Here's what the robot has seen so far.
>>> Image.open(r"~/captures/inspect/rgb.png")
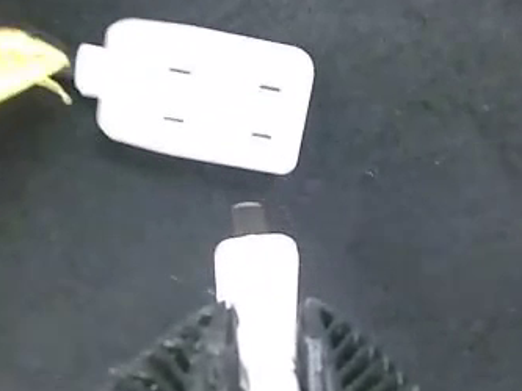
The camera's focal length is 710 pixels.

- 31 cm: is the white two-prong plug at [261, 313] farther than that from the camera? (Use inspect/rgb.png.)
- no
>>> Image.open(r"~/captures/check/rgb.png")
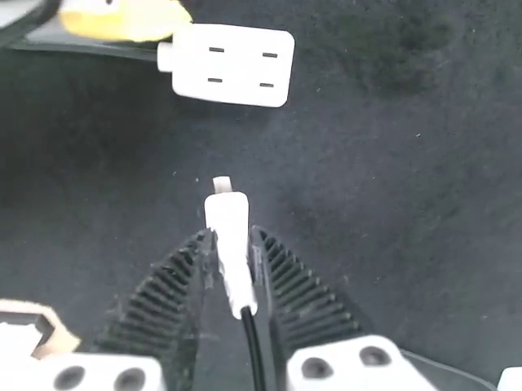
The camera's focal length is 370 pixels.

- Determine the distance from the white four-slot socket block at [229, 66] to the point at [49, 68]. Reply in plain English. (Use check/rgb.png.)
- The Euclidean distance from the white four-slot socket block at [229, 66] to the point at [49, 68] measures 8.3 cm.
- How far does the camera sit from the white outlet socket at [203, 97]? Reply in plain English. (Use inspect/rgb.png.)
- The camera is separated from the white outlet socket at [203, 97] by 17.8 cm.
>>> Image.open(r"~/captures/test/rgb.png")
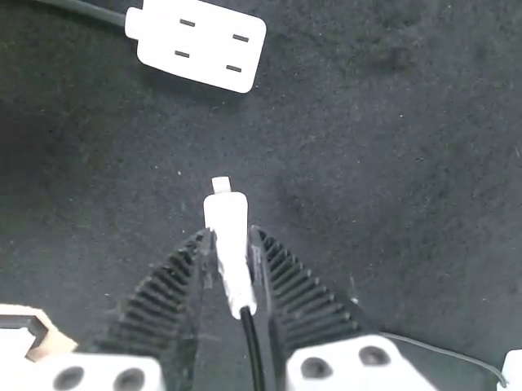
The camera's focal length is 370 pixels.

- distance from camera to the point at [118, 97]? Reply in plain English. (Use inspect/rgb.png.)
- The point at [118, 97] is at a depth of 17.9 cm.
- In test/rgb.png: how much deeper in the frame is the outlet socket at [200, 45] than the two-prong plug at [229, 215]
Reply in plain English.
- Relative to the two-prong plug at [229, 215], the outlet socket at [200, 45] is further back by 2.3 cm.
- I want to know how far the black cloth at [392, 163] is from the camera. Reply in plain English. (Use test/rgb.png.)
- The black cloth at [392, 163] appears at a camera distance of 19.5 cm.
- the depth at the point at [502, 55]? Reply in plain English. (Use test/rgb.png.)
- The distance between the lens and the point at [502, 55] is 17.9 cm.
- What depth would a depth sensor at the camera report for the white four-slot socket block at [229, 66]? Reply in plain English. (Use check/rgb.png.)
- The white four-slot socket block at [229, 66] has a depth from the camera of 15.2 cm.
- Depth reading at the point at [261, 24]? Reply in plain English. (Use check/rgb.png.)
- The point at [261, 24] is at a depth of 16.5 cm.
